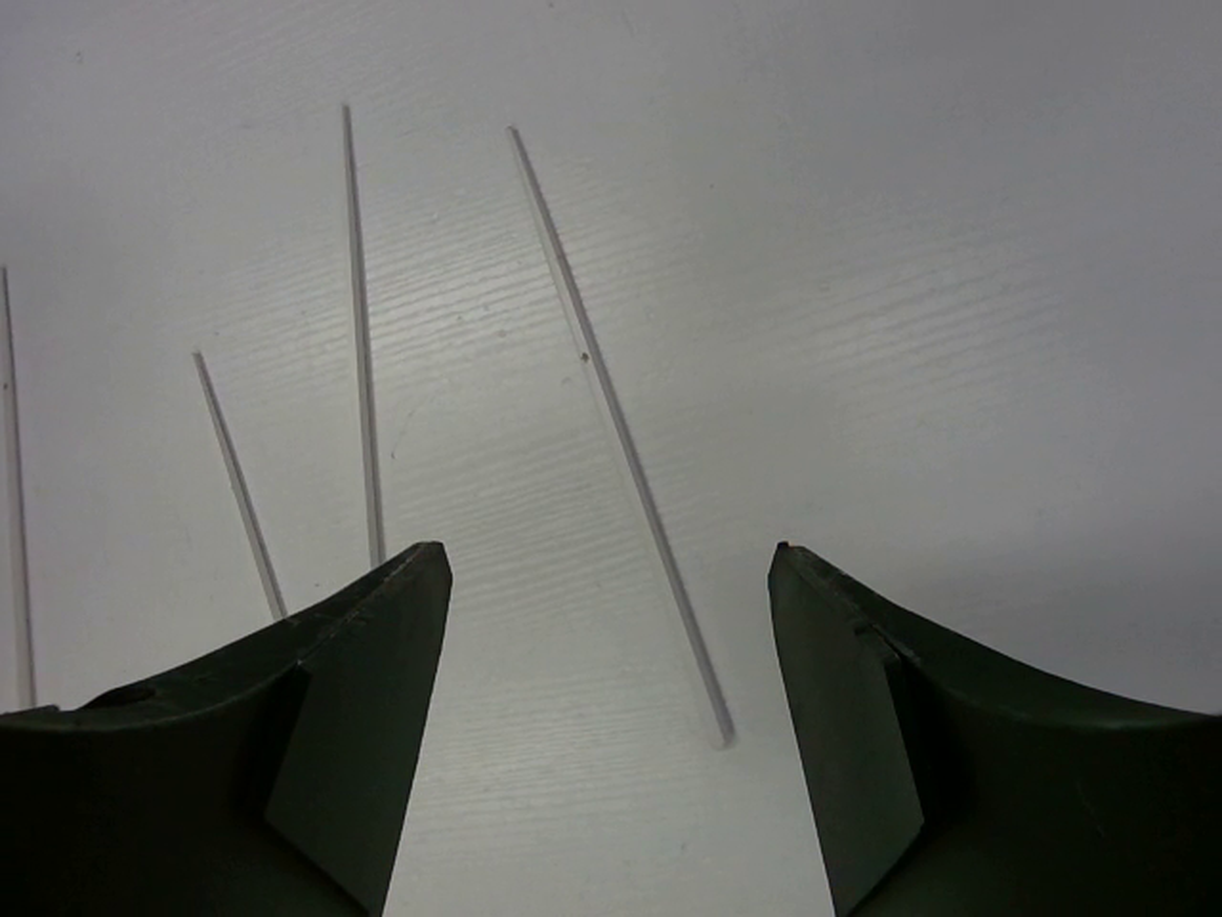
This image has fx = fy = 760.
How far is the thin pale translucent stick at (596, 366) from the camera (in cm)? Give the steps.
Physical span ≈ 23.0 cm
Endpoints: (516, 131), (726, 745)
Span in pixels = √((726 - 516)² + (745 - 131)²) = 649 px
Depth = focal length × physical span / span in pixels = 760 × 23.0 / 649 = 26.9 cm
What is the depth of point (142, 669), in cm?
32.1
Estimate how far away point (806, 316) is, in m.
0.248
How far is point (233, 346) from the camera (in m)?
0.298
